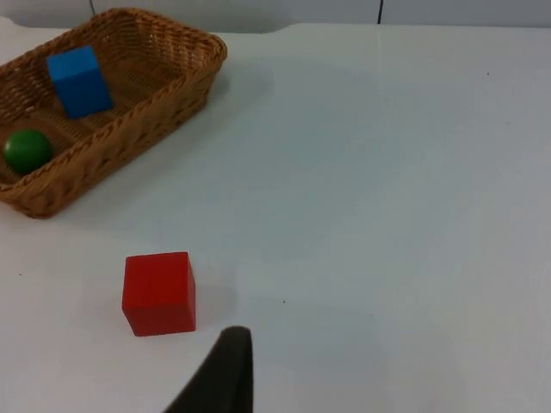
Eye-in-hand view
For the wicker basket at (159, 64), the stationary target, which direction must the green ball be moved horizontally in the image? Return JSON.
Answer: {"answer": "right"}
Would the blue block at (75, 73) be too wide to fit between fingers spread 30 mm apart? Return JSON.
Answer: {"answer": true}
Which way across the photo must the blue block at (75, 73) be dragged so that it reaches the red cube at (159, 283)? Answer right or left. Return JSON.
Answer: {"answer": "right"}
